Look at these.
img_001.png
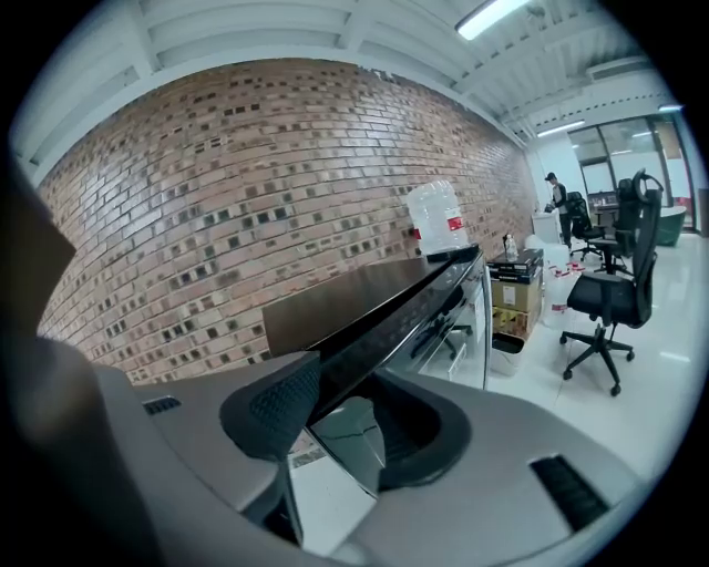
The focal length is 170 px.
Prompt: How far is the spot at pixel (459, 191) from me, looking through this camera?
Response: Approx. 111.0 cm.

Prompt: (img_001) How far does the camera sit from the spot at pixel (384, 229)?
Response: Approx. 84.4 cm.

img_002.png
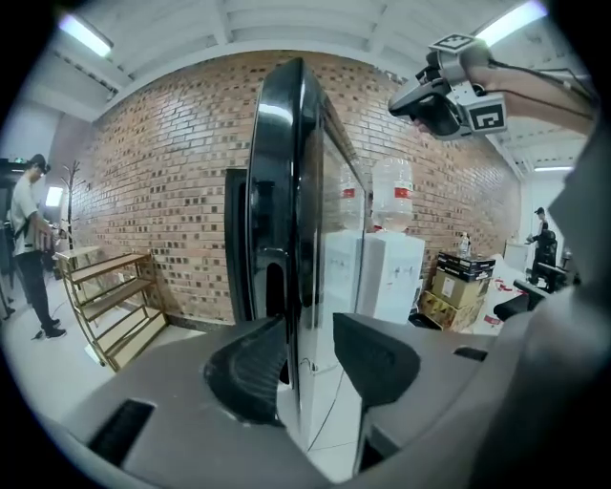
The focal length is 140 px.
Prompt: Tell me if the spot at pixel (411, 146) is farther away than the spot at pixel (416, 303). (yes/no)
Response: No.

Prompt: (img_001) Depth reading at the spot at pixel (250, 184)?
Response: Approx. 59.3 cm.

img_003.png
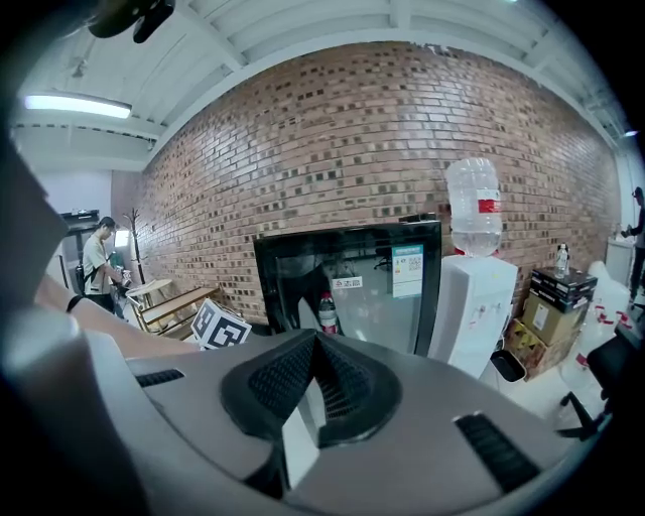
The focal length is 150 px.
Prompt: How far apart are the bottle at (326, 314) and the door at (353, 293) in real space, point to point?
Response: Approx. 7.6 cm.

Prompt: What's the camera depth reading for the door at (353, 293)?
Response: Approx. 30.0 cm.

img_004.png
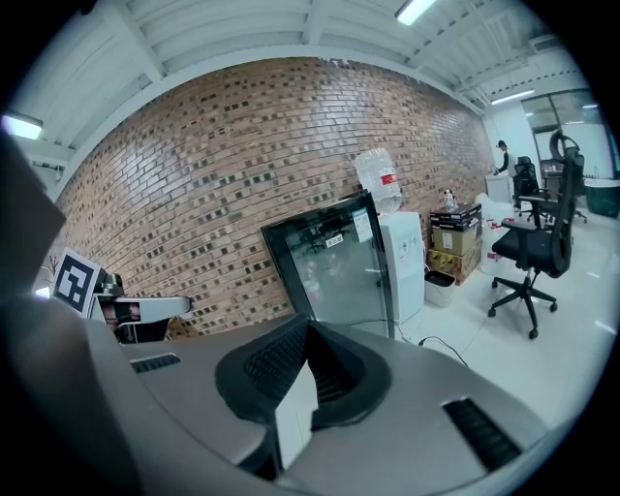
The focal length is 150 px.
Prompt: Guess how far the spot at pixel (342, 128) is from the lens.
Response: Approx. 97.2 cm.

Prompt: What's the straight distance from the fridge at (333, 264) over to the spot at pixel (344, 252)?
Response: Approx. 5.3 cm.

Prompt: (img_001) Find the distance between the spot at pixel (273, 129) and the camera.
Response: Approx. 60.0 cm.

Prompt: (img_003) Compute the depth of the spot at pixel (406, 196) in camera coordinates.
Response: Approx. 73.5 cm.

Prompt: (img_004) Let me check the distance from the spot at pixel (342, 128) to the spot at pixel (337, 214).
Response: Approx. 99.1 cm.

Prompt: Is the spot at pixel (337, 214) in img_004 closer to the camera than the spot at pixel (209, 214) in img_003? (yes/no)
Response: Yes.

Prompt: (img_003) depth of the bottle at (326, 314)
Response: Approx. 31.3 cm.

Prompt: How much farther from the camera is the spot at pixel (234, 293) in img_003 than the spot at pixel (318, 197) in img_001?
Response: 48.7 cm.

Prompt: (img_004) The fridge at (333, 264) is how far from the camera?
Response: Approx. 44.7 cm.

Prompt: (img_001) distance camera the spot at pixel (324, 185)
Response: Approx. 71.3 cm.

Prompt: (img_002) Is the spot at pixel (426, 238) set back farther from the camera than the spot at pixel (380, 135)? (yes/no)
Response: Yes.

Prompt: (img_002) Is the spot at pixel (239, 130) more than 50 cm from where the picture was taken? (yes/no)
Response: Yes.

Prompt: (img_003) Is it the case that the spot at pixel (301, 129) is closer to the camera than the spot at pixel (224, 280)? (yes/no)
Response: Yes.

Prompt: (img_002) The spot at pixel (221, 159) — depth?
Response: Approx. 81.7 cm.

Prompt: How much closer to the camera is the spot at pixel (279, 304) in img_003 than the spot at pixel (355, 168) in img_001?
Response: 44.3 cm.

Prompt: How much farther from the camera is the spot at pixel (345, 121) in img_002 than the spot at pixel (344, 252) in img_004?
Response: 41.5 cm.

